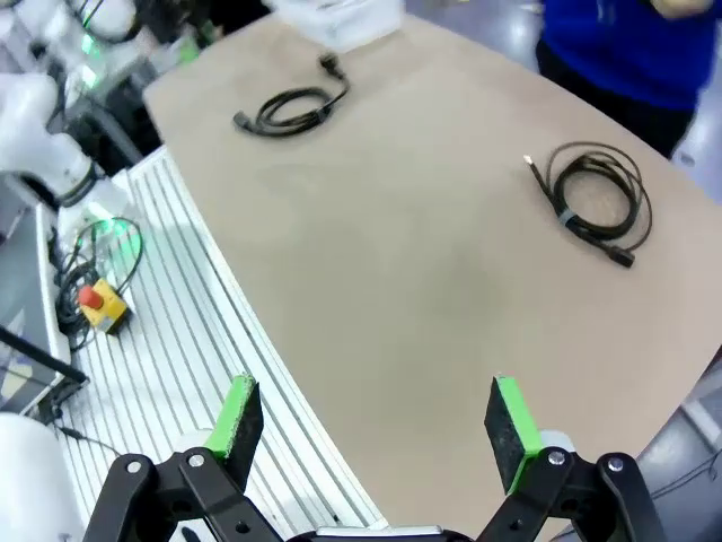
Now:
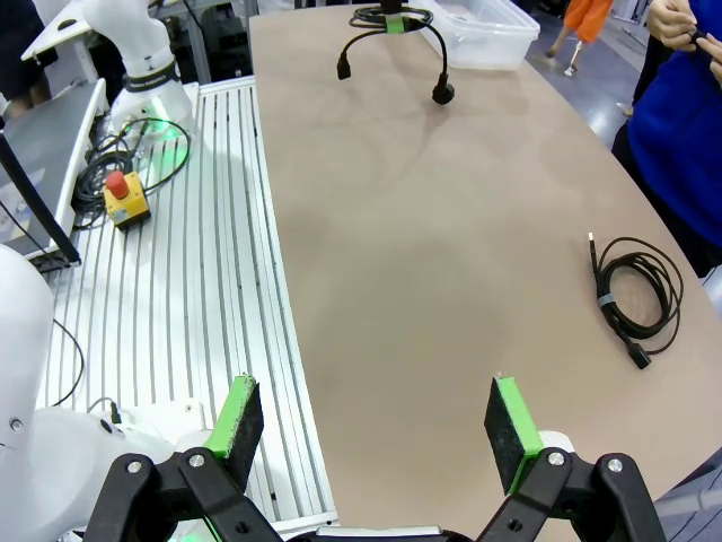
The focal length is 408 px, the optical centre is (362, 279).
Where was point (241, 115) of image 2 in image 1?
[174, 181]
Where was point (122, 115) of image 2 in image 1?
[69, 231]
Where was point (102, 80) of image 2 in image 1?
[39, 206]
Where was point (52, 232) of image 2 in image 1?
[52, 365]
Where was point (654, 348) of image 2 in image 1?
[634, 242]
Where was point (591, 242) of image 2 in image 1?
[532, 165]
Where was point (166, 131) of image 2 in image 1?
[114, 227]
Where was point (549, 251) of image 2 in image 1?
[493, 190]
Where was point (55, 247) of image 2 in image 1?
[61, 376]
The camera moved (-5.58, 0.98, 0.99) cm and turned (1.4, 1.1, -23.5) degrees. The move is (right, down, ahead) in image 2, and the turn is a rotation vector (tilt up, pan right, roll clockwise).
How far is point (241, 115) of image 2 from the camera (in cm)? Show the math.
Match in image 1: (174, 181)
Lens distortion: too large to triangulate
Estimated depth ≈ 86.6 cm
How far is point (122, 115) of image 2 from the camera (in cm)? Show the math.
Match in image 1: (69, 231)
Lens distortion: too large to triangulate
Estimated depth ≈ 75.1 cm
